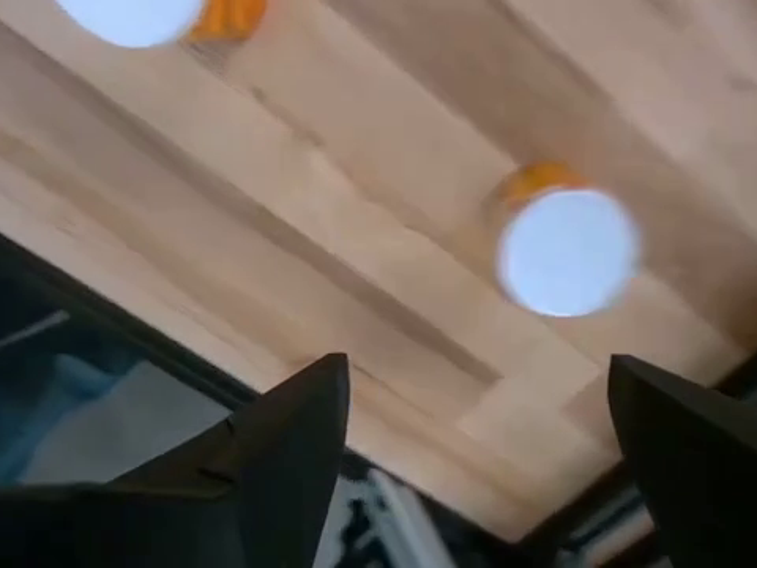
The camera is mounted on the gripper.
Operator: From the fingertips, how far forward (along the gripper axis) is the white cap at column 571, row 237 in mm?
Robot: 69 millimetres
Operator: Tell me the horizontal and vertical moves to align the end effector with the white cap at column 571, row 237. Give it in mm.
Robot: right: 34 millimetres and up: 11 millimetres
